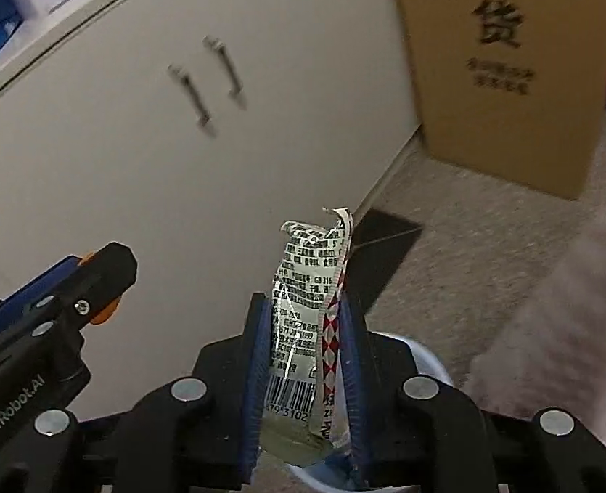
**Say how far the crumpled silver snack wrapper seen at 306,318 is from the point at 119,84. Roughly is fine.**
485 mm.

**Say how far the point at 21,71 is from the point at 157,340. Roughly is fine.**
464 mm.

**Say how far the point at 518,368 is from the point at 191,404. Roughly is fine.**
351 mm.

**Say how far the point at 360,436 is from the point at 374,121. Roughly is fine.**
949 mm.

